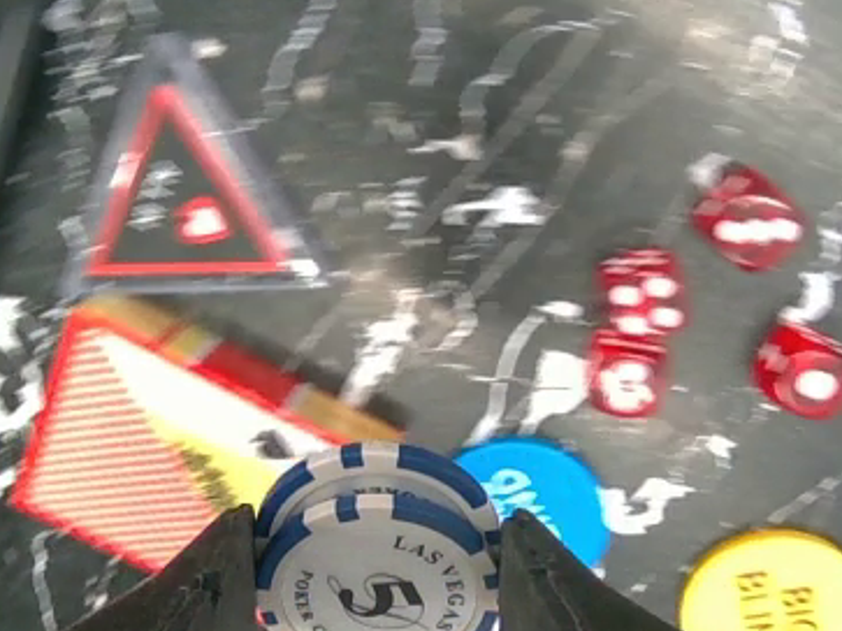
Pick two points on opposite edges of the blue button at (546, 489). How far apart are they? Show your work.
True size ≈ 4.3 cm
Edges: (471, 445), (607, 525)
Size in the image = √((607 - 471)² + (525 - 445)²) = 158 px
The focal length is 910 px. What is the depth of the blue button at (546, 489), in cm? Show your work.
Depth = focal length × true size / size in the image = 910 × 4.3 / 158 = 24.8 cm
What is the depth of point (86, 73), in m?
0.226
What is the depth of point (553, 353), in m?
0.238
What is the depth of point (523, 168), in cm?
22.0
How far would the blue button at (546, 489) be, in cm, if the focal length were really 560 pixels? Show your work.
Depth = focal length × true size / size in the image = 560 × 4.3 / 158 = 15.2 cm
